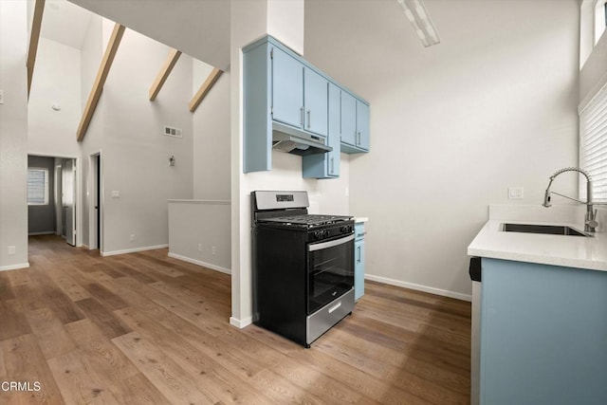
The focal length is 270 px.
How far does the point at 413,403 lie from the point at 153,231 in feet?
19.7

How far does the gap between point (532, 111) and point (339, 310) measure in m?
2.63

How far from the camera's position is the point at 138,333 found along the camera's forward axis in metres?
2.25

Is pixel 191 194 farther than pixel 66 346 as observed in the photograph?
Yes

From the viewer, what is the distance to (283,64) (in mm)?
2273

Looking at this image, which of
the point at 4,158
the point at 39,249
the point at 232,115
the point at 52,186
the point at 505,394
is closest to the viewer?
the point at 505,394

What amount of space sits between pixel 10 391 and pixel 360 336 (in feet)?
7.50

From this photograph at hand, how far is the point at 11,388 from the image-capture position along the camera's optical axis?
1.60 m

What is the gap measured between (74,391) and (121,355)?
0.36m

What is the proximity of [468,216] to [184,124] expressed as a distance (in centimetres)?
629

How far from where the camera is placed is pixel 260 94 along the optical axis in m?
2.21

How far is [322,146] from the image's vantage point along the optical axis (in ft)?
9.05

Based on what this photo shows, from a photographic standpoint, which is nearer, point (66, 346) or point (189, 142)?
point (66, 346)

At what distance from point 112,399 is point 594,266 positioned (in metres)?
2.33

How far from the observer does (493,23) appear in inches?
107

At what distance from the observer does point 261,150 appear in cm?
220

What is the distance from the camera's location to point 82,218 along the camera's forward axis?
6.15 meters

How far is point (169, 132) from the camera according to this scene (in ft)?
20.5

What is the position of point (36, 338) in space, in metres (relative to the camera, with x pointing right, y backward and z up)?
(-2.16, -2.16, -1.09)

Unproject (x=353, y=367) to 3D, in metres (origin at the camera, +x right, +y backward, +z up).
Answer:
(0.34, -1.81, -1.11)

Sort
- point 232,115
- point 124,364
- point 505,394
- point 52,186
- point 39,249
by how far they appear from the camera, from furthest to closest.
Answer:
point 52,186, point 39,249, point 232,115, point 124,364, point 505,394

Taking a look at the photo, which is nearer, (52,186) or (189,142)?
(189,142)

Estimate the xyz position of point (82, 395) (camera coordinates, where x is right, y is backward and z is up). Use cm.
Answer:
(-128, -155, -111)
